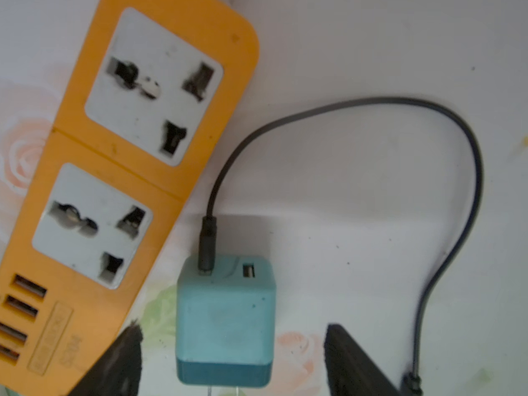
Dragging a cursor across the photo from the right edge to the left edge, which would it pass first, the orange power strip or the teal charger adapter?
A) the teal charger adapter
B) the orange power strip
A
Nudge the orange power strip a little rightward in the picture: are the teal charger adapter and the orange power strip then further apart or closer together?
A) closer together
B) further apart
A
